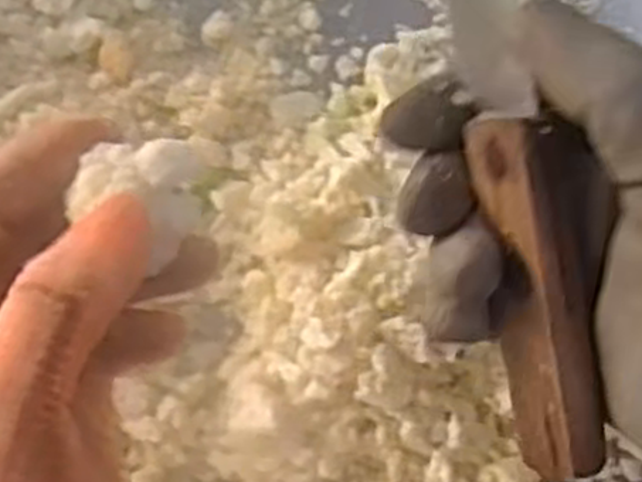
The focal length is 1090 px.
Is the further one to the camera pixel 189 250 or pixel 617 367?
pixel 189 250

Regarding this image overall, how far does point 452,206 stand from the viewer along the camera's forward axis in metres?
0.285

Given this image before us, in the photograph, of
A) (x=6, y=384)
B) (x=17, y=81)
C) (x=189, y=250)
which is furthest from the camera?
(x=17, y=81)

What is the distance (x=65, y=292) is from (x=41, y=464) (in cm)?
4.2

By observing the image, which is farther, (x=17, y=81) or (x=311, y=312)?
(x=17, y=81)

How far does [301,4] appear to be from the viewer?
0.494 metres

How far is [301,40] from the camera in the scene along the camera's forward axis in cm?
48.8

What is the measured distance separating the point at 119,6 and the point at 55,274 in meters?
0.244

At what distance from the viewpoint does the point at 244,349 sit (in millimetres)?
443

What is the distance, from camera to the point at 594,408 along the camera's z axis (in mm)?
283

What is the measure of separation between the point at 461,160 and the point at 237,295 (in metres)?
0.181

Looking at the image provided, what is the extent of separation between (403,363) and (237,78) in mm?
149

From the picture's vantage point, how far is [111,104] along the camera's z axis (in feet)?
1.560

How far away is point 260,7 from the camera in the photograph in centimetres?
49.5

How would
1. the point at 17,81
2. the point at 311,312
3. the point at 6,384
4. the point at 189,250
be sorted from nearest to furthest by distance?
the point at 6,384 → the point at 189,250 → the point at 311,312 → the point at 17,81

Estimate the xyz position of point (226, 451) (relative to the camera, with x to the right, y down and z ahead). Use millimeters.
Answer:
(-36, 82, 429)

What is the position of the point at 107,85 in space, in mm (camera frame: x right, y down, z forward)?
(-90, -66, 480)

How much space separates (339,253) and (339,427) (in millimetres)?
67

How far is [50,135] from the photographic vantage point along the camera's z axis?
32.0 cm

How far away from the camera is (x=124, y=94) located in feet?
1.567

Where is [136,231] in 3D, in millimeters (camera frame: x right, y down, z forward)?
(-49, -2, 300)

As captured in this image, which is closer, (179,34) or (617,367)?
(617,367)

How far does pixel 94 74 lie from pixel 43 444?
0.251m
